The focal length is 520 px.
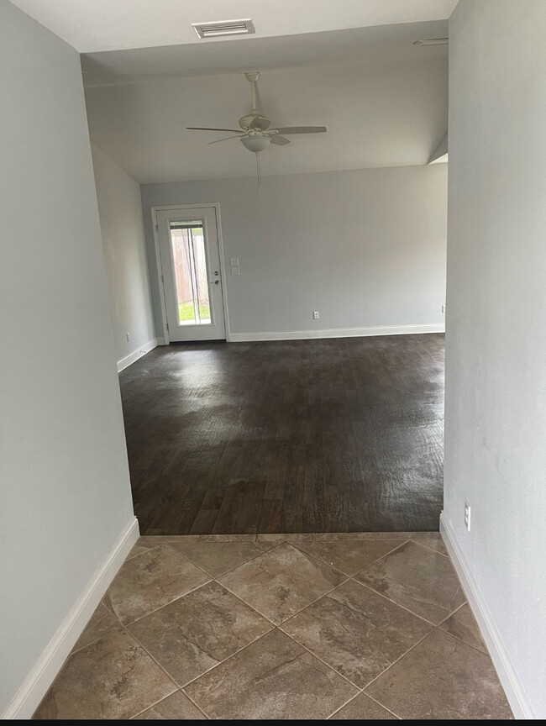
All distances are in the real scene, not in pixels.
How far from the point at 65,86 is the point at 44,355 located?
1.13 m

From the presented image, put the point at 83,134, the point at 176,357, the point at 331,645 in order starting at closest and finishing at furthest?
the point at 331,645
the point at 83,134
the point at 176,357

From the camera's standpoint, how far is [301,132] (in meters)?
5.04

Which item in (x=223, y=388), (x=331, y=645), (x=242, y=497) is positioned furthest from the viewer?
(x=223, y=388)

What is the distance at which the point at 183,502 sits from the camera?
3.07 metres

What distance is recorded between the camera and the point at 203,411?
4.85 meters

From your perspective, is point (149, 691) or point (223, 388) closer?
point (149, 691)

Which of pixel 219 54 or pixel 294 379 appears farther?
pixel 294 379

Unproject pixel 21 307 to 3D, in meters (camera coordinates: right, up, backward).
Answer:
(-0.83, 0.18, -1.71)

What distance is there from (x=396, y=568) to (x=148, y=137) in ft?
18.9

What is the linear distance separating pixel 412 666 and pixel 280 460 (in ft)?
6.33

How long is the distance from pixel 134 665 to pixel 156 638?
0.14 meters

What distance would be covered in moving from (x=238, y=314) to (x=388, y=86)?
3.91 metres

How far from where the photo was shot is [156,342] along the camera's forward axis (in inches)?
328

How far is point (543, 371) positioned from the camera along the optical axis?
1.26m

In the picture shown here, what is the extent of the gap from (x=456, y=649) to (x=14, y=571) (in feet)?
4.99

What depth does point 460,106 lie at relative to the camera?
78.8 inches

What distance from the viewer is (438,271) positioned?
25.5ft

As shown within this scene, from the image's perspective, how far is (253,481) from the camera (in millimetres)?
3307

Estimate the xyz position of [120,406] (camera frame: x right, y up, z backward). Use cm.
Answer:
(-76, -22, -258)

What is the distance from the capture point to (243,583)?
2.27 metres

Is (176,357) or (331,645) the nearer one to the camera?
(331,645)

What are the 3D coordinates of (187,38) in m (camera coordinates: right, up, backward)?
(-0.35, 1.35, -2.14)
